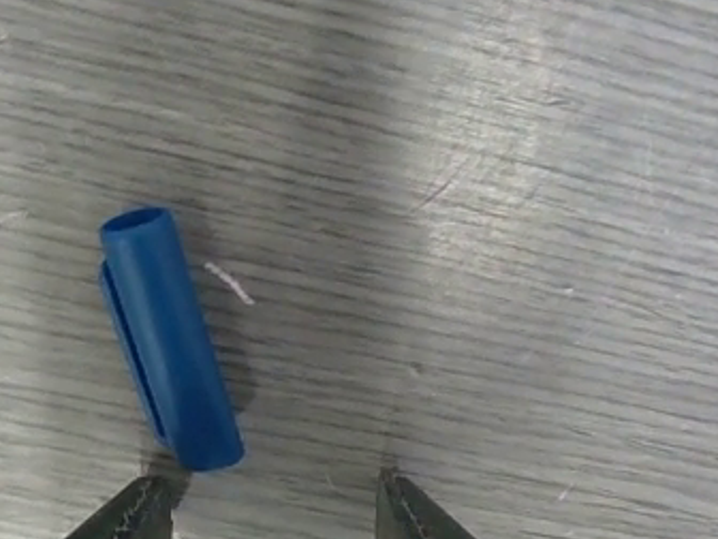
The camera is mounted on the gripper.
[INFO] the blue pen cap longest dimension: 4.3 cm
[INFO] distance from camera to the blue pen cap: 12.0 cm
